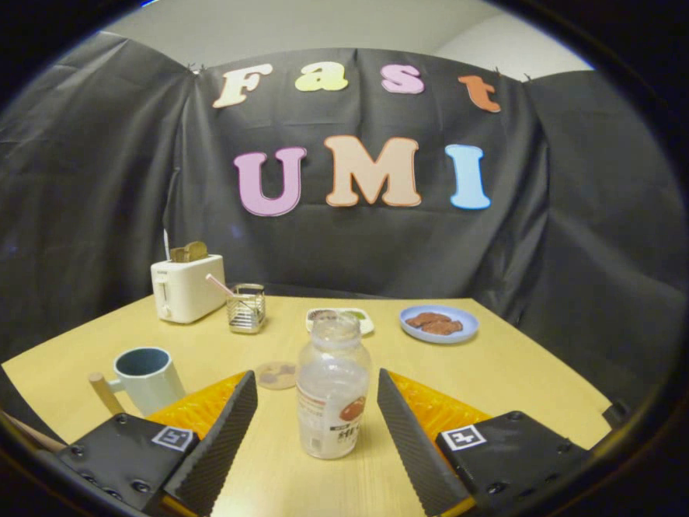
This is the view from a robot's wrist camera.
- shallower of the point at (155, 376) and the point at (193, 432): the point at (193, 432)
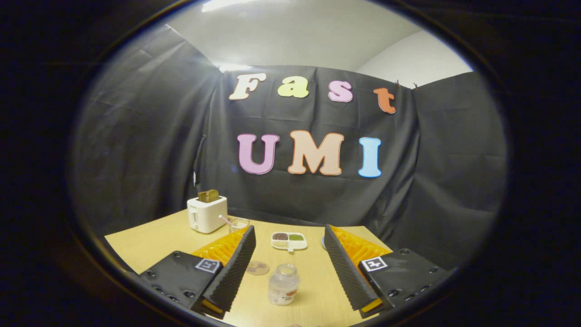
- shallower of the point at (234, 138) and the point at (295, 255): the point at (295, 255)
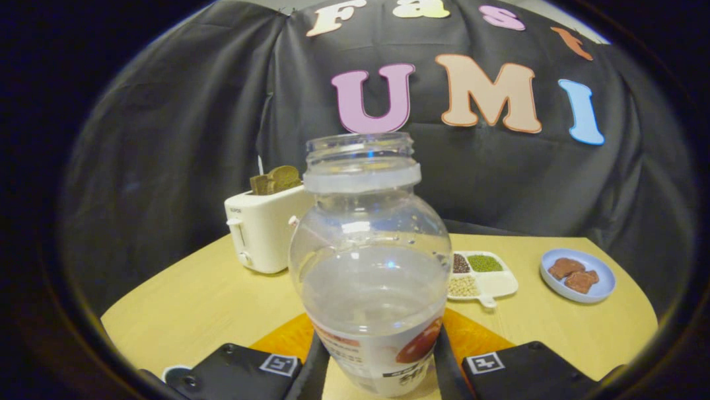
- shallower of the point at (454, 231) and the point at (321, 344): the point at (321, 344)
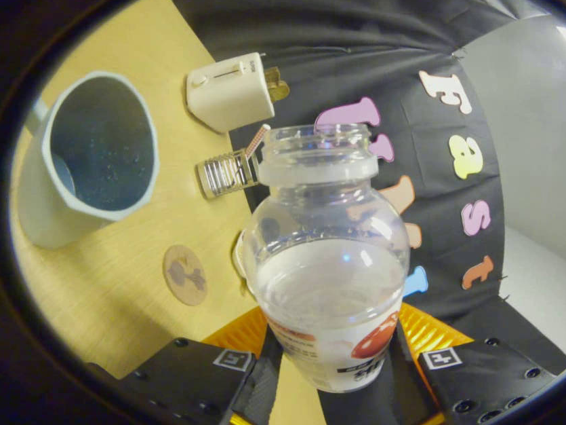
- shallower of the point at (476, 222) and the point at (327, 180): the point at (327, 180)
